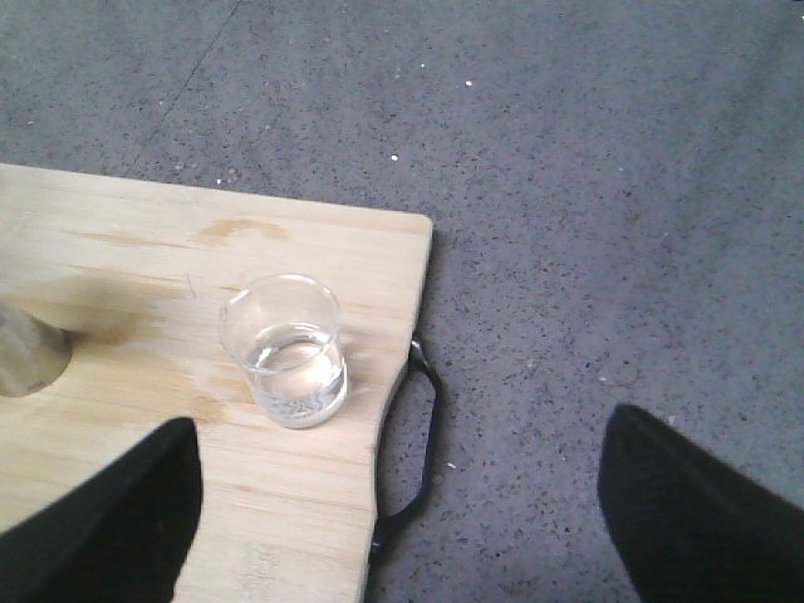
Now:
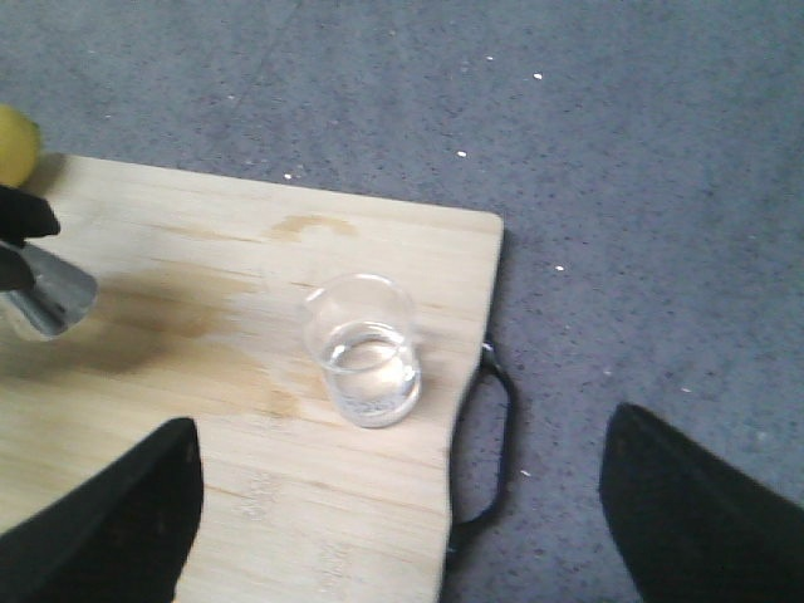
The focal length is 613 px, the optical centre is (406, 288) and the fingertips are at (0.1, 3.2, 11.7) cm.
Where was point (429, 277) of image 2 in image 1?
[358, 277]
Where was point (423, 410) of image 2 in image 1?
[351, 408]
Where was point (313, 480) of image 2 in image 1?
[237, 484]
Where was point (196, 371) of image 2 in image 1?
[118, 379]
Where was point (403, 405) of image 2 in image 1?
[331, 404]
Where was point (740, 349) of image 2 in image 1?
[654, 339]
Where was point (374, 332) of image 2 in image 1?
[302, 333]
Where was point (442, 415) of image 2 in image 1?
[370, 412]
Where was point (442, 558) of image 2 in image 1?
[367, 553]
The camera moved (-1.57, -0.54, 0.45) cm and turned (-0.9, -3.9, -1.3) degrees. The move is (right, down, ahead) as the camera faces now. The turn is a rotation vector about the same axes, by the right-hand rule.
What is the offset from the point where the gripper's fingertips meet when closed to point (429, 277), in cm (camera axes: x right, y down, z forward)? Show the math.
Same point in image 1: (358, 277)
Lens distortion: small
With the camera's turn undone = (358, 277) rotated by (0.9, 3.9, 1.3) degrees = (400, 267)
Parallax in x = 400 - 429 = -29 px
Pixels from centre = 400 - 406 = -6 px
Depth = (focal length · move right - pixels from centre · move ahead) / parallax = (613 · (-1.57) - (-6) · 0.45) / (-29) = (-962.41 - (-2.7)) / (-29) = -959.71 / (-29) = 33.1 cm
Right of the camera = (x - centre x) · depth / focal length = (429 - 406) · 33.1 / 613 = 1.2 cm
Down from the camera = (y - centre y) · depth / focal length = (277 - 288) · 33.1 / 613 = -0.6 cm
Offset = (right, down, depth) - fingertips = (1.2, -0.6, 33.1) - (0.1, 3.2, 11.7) = (1.1, -3.8, 21.4) cm
Between the fingers? no
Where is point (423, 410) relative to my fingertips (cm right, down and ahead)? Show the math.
Same point in image 1: (351, 408)
Lens distortion: small
With the camera's turn undone = (351, 408) rotated by (0.9, 3.9, 1.3) degrees = (390, 397)
Parallax in x = 390 - 423 = -33 px
Pixels from centre = 390 - 406 = -16 px
Depth = (focal length · move right - pixels from centre · move ahead) / parallax = (613 · (-1.57) - (-16) · 0.45) / (-33) = (-962.41 - (-7.2)) / (-33) = -955.21 / (-33) = 28.9 cm
Right of the camera = (x - centre x) · depth / focal length = (423 - 406) · 28.9 / 613 = 0.8 cm
Down from the camera = (y - centre y) · depth / focal length = (410 - 288) · 28.9 / 613 = 5.8 cm
Offset = (right, down, depth) - fingertips = (0.8, 5.8, 28.9) - (0.1, 3.2, 11.7) = (0.7, 2.6, 17.2) cm
Between the fingers? no
